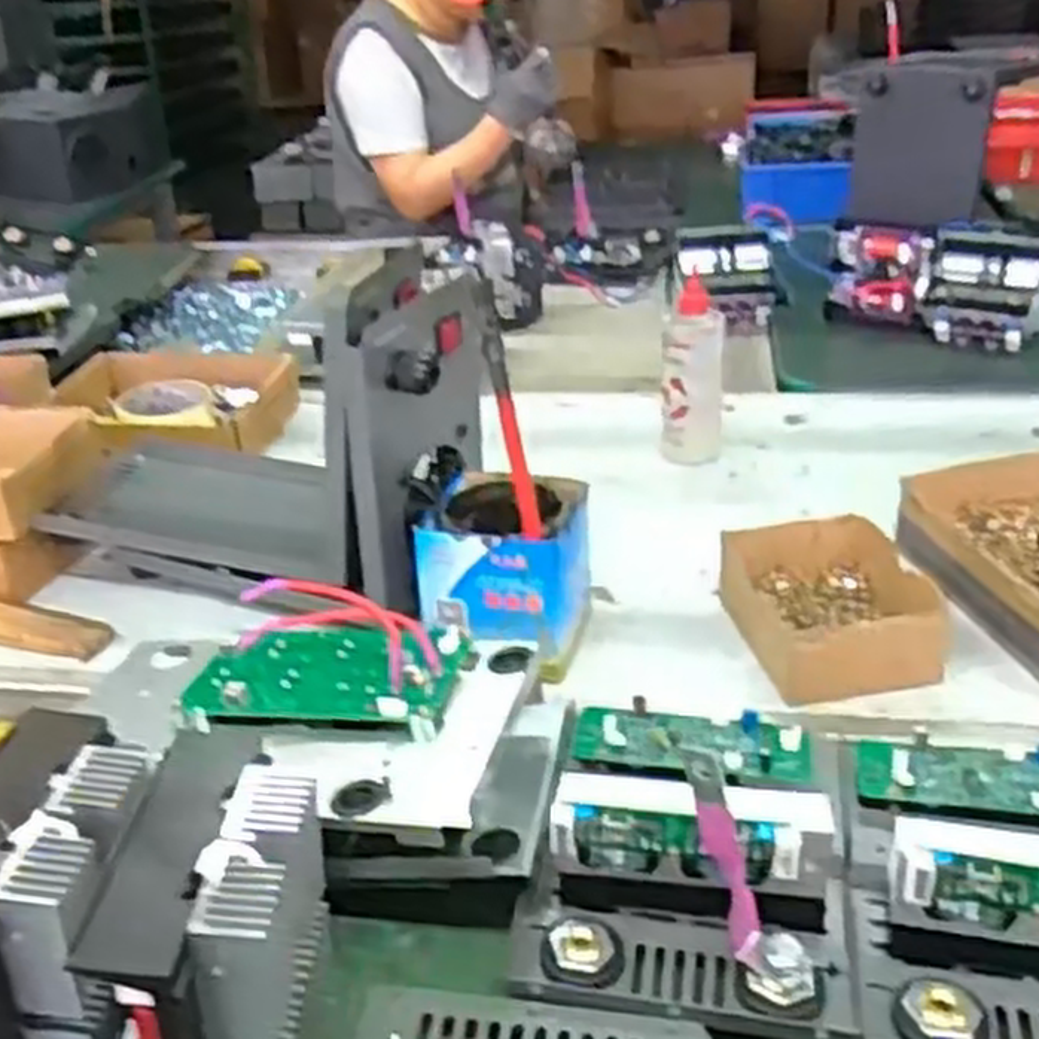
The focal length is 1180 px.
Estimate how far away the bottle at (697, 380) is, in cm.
101.3
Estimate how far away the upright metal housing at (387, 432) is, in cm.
81.7
